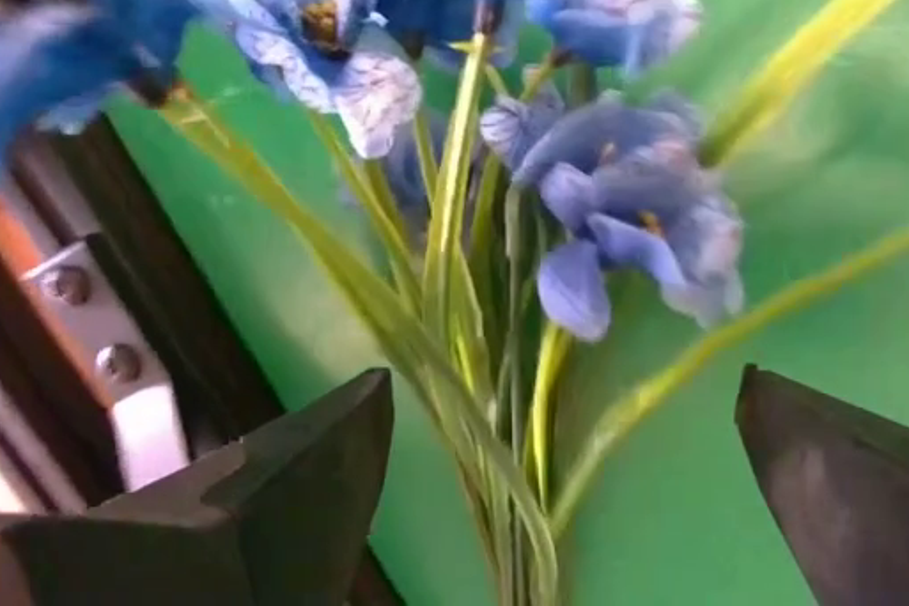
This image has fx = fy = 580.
Find the offset of the green stem at pixel x=908, y=240 from the fingertip point, expressed in the gripper frame.
Options: 7.0 cm right, then 2.6 cm down, then 1.7 cm forward | 7.0 cm left, then 2.6 cm up, then 1.7 cm forward | 7.0 cm right, then 2.6 cm up, then 1.7 cm forward | 7.0 cm left, then 2.6 cm down, then 1.7 cm forward

7.0 cm right, then 2.6 cm up, then 1.7 cm forward

Distance from the end of the fingers to the blue flower at pixel x=296, y=18, please.
Options: 4.7 cm | 7.8 cm | 1.7 cm | 2.8 cm

7.8 cm

